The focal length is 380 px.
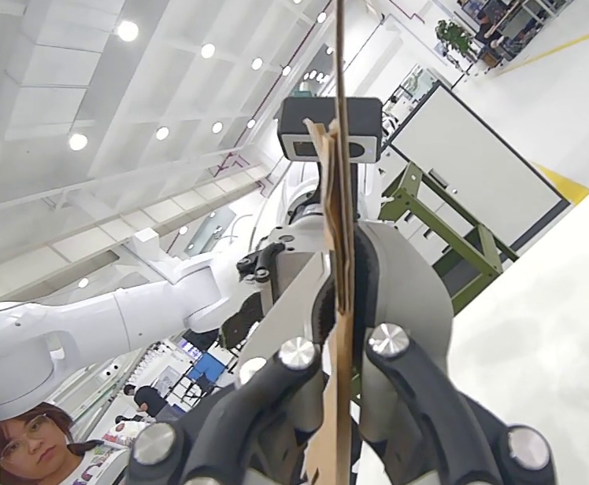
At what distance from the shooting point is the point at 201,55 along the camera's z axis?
5.417 meters

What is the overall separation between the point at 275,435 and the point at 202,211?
22.420 ft

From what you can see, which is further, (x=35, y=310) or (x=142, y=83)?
(x=142, y=83)

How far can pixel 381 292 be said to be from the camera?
0.315 ft

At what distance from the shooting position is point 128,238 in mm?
5929

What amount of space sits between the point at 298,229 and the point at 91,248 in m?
6.012

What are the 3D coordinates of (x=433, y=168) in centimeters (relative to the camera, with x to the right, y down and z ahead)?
(56.4, -31.3, 147.7)

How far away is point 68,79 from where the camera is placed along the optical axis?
4423 mm

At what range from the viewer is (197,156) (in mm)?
7049

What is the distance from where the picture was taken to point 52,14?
3.774 m

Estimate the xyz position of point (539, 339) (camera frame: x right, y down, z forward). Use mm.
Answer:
(264, 106, 363)

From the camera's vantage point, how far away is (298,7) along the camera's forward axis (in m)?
6.091

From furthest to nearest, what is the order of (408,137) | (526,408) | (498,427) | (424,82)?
(424,82) > (408,137) > (526,408) > (498,427)

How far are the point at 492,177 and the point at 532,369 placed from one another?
4.040 feet

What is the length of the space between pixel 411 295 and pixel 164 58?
572.1cm

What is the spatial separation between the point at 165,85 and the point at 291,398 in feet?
19.644

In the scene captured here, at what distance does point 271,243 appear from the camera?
0.917ft

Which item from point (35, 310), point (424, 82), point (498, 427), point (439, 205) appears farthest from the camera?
point (424, 82)

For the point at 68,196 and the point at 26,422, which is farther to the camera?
the point at 68,196

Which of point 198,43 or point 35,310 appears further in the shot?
point 198,43

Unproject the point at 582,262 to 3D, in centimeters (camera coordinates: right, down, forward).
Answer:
(32.6, 2.2, 37.3)

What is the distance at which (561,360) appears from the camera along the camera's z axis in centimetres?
32.0

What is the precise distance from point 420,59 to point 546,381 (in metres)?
6.085
